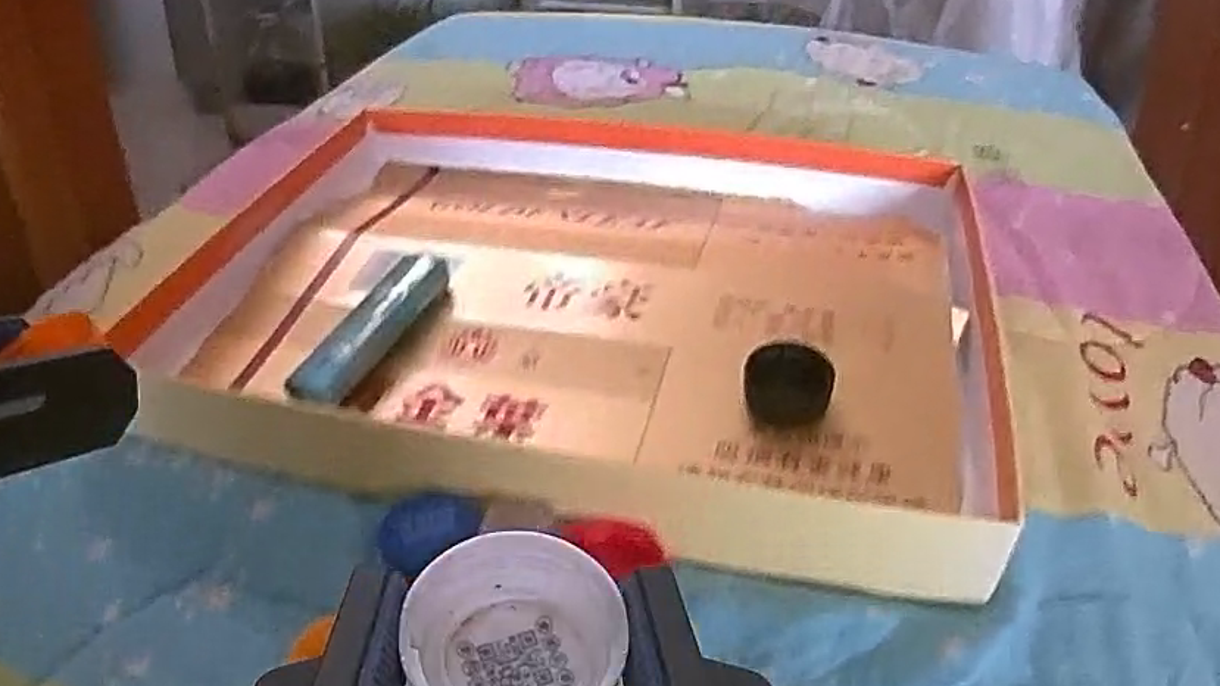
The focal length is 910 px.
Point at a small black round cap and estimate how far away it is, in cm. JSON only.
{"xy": [786, 380], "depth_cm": 28.5}
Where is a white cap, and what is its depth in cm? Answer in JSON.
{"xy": [517, 626], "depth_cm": 11.7}
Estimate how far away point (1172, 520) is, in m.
0.236
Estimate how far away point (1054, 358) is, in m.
0.310
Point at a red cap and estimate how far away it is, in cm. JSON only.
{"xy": [614, 533], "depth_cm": 24.0}
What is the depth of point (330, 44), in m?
2.025
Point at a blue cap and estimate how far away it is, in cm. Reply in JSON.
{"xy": [434, 520], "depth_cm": 24.8}
